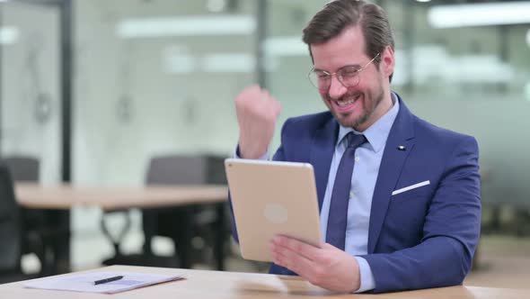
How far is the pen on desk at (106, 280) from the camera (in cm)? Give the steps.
Edge pixels: (93, 283), (123, 276)
Actual size ≈ 7.0 cm
Apparent size = √((123 − 93)² + (283 − 276)²) = 31 px
Focal length ≈ 1430 px
Depth = focal length × actual size ÷ apparent size = 1430 × 7.0 ÷ 31 = 322.9 cm
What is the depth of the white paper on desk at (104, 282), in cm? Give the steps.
Edge pixels: (30, 281), (178, 280)
Actual size ≈ 33.9 cm
Apparent size = √((178 − 30)² + (281 − 280)²) = 148 px
Depth = focal length × actual size ÷ apparent size = 1430 × 33.9 ÷ 148 = 327.5 cm
